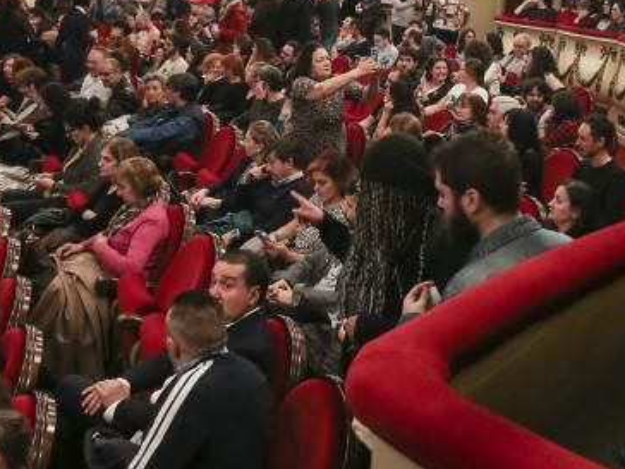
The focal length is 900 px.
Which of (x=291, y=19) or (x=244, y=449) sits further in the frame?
(x=291, y=19)

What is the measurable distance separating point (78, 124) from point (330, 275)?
2.93 m

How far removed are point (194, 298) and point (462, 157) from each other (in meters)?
0.89

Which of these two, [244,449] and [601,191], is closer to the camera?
[244,449]

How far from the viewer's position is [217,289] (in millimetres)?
2987

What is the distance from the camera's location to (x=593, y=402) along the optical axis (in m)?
2.08

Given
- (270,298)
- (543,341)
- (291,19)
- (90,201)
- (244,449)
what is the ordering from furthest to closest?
(291,19), (90,201), (270,298), (244,449), (543,341)

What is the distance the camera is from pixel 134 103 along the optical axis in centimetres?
705

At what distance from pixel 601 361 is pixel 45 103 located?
223 inches

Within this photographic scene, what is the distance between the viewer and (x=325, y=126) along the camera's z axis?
17.3ft

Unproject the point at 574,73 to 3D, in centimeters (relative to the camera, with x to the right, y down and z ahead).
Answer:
(319, -195, 1050)

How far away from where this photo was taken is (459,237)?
2477 mm

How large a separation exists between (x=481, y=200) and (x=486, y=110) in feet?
9.83

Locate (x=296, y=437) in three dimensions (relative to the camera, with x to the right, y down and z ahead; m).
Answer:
(-0.03, 0.52, 2.48)

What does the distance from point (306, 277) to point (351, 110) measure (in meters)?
3.73

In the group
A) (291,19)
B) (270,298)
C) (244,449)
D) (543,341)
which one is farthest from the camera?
(291,19)

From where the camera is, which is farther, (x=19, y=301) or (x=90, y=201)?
(x=90, y=201)

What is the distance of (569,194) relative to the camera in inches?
140

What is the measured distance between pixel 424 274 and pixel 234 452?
0.77 metres

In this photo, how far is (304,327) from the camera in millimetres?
3480

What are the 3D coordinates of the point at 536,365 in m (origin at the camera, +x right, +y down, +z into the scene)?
(0.44, 0.25, 1.78)

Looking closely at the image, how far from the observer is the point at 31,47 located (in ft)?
29.6

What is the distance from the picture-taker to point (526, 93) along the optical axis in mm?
6683
